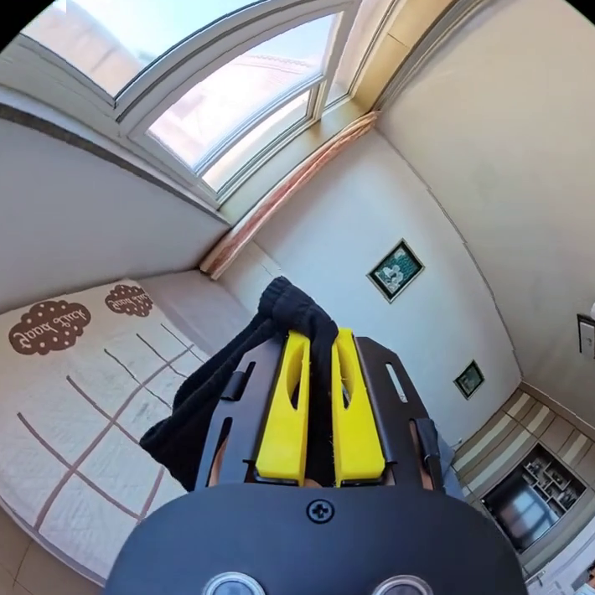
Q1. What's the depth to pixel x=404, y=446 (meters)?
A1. Approximately 0.059 m.

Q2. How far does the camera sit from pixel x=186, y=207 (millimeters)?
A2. That's 1260 mm.

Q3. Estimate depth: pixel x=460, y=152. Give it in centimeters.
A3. Its depth is about 177.6 cm.

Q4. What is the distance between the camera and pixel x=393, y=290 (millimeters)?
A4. Close to 2864 mm.

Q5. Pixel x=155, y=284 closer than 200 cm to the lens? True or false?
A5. True

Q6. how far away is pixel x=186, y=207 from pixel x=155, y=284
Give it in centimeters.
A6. Just about 53.1 cm.

